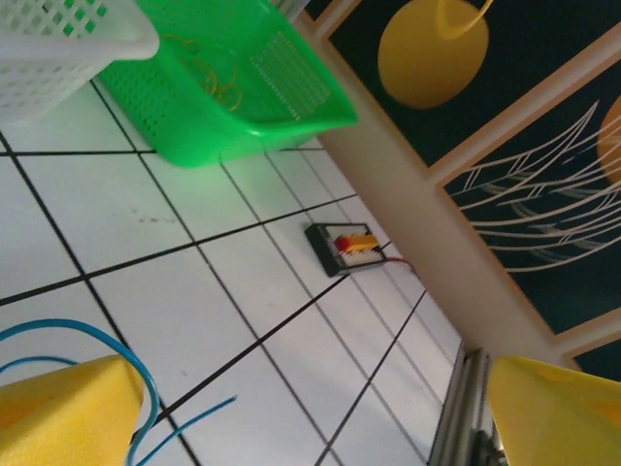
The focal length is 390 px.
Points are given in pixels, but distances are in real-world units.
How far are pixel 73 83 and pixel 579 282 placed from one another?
704 millimetres

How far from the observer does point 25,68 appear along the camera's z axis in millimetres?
200

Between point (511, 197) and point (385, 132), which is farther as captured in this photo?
point (385, 132)

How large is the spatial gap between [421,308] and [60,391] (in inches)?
22.59

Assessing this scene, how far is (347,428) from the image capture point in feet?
1.097

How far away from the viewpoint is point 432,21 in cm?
63.0

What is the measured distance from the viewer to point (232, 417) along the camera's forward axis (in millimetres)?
262

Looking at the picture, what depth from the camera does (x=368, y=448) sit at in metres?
0.338

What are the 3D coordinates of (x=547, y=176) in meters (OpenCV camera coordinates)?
(0.375, -0.092, 0.597)

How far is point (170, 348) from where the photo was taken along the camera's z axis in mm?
259

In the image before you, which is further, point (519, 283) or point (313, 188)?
point (519, 283)

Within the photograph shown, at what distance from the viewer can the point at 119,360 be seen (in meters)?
0.085

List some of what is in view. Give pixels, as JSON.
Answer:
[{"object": "blue cable", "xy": [113, 342]}]

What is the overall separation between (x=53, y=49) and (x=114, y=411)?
189 millimetres

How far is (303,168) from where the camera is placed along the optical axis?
1.886ft

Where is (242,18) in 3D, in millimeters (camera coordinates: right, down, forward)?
(-101, -328, 577)

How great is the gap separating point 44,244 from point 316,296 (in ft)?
0.837

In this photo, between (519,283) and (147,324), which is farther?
(519,283)
